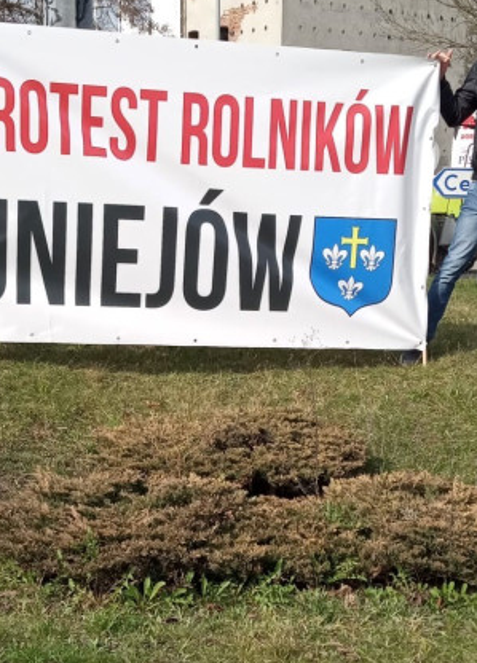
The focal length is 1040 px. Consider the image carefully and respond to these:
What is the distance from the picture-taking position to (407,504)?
12.1ft

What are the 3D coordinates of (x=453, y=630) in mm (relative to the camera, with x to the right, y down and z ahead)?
(627, 866, 3148)

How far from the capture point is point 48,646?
9.51 ft

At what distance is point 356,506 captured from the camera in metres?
3.66

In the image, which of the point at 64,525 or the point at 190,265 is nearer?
the point at 64,525

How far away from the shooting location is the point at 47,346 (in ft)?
19.6

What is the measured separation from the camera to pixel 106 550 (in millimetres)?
3347

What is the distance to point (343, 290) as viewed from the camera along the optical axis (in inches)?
234

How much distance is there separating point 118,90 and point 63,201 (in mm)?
668

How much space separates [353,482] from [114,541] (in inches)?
37.3

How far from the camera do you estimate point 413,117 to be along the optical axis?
5961mm

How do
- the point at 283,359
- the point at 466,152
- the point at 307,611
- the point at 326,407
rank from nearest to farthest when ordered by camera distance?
the point at 307,611, the point at 326,407, the point at 283,359, the point at 466,152

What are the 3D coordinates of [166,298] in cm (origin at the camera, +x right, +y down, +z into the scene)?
(-39, -18, 569)

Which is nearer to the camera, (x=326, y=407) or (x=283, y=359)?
(x=326, y=407)

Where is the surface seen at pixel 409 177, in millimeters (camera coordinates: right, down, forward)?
(991, -894, 6014)

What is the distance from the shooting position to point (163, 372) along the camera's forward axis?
5705 mm

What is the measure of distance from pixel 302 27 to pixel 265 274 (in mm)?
35871

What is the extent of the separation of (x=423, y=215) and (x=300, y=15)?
35.7 meters

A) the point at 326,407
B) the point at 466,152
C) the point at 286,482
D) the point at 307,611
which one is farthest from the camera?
the point at 466,152

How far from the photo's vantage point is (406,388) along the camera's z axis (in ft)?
18.1

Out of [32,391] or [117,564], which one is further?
[32,391]

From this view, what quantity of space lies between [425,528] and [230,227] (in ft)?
8.71

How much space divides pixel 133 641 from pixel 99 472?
3.44 feet
